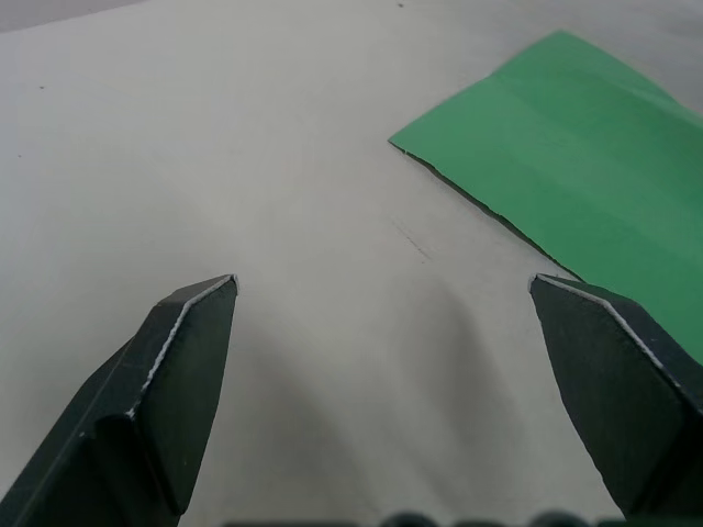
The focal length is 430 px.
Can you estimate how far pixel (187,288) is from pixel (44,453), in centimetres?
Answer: approx. 3.8 centimetres
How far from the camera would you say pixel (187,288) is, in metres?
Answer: approx. 0.087 metres
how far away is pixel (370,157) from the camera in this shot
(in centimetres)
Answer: approx. 17.3 centimetres
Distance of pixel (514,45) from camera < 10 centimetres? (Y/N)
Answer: N
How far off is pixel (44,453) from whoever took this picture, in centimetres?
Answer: approx. 5.4 centimetres
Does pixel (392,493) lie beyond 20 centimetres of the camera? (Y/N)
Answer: N
